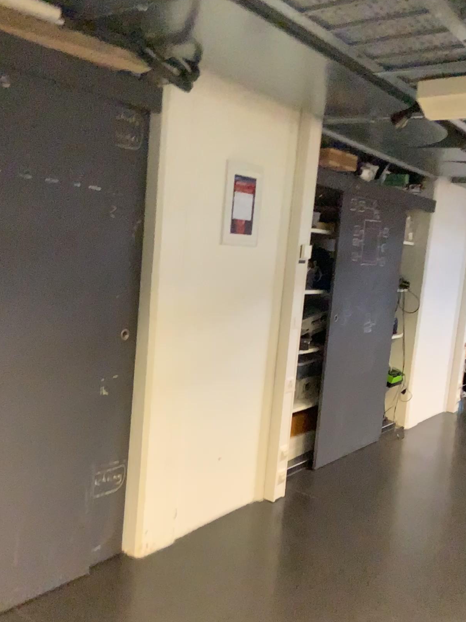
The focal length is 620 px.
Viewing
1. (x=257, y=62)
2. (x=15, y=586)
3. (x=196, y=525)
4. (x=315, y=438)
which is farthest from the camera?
(x=315, y=438)

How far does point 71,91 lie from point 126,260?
707 mm

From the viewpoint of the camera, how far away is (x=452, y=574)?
2951 millimetres

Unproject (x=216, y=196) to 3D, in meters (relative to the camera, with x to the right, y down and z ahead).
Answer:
(-0.08, -0.56, 3.02)

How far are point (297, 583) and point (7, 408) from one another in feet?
4.96

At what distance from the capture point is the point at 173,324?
288 centimetres

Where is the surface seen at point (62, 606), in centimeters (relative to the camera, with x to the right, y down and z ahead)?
(-68, 118, 244)

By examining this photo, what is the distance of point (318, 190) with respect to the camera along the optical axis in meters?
4.07

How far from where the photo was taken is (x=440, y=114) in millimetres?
2324

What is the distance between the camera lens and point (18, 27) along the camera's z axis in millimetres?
1962

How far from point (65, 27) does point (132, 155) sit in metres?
0.64

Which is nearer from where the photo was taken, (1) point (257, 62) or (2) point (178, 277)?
(1) point (257, 62)

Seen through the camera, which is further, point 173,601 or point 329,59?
point 173,601

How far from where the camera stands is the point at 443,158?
4088 mm

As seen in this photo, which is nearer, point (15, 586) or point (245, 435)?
point (15, 586)

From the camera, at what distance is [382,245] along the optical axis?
4455mm

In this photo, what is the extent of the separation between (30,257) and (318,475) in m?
2.65

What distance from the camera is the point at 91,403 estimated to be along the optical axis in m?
2.62

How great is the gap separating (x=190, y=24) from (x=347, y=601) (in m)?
2.36

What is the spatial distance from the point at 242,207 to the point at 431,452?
2.87 metres

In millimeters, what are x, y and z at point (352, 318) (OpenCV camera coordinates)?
(860, 55, 4435)

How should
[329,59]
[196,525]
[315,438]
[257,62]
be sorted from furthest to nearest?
[315,438] → [196,525] → [257,62] → [329,59]

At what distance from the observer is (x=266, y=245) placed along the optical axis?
3408 mm
